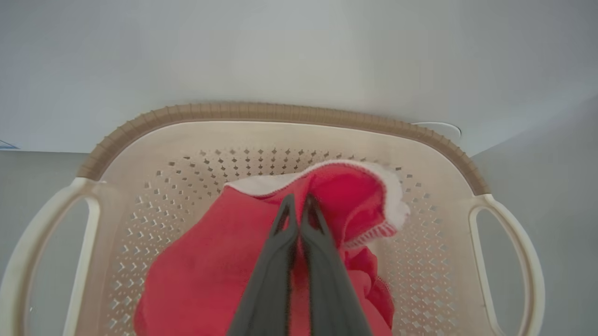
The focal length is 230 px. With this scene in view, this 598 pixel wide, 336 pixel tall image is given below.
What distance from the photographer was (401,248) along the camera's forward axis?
0.724ft

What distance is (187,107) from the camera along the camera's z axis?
0.169 meters

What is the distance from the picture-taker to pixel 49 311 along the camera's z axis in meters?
0.244

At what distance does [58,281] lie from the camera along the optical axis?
254mm

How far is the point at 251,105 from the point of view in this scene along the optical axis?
0.560ft

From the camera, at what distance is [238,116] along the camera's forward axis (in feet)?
0.588

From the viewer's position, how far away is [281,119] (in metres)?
0.180
